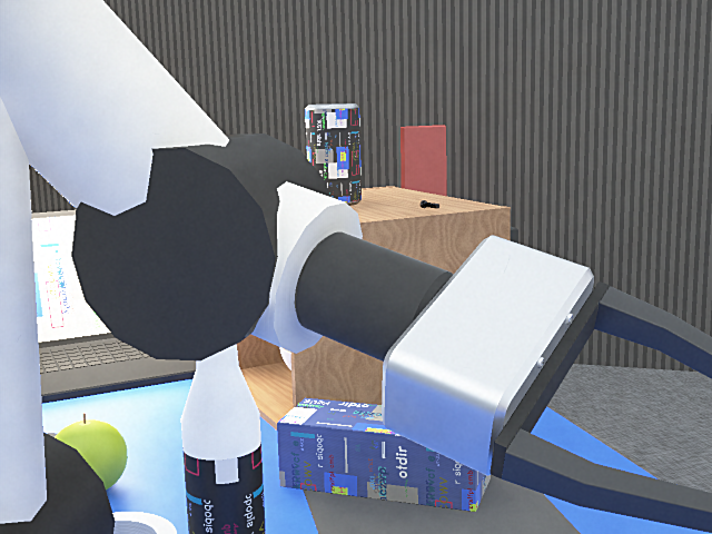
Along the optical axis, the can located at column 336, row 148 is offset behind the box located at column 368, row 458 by 233 mm.
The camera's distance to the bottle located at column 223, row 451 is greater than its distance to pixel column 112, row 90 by 244 mm.
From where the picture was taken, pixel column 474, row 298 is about 419 mm away.
